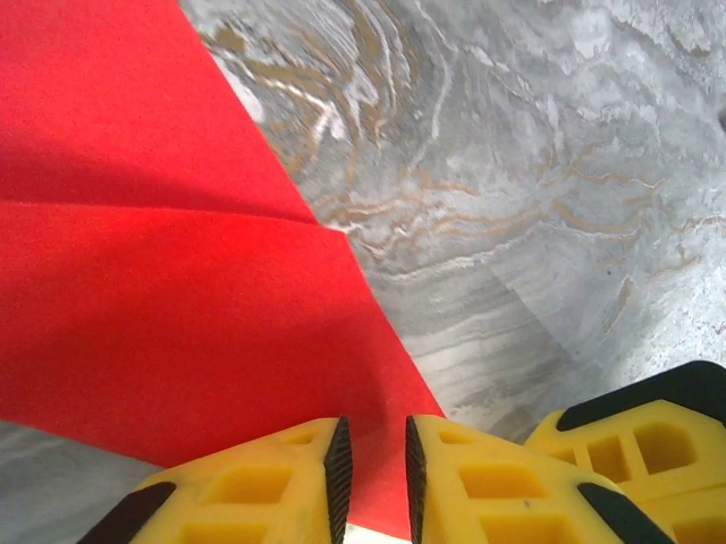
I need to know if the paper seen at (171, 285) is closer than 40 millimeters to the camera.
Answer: nope
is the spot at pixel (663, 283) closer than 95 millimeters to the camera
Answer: nope
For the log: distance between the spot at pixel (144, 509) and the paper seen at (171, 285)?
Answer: approx. 33 millimeters
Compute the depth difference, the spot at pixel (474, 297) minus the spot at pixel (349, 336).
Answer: approx. 27 millimeters
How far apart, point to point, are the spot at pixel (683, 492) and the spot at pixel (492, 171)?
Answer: approx. 83 millimeters
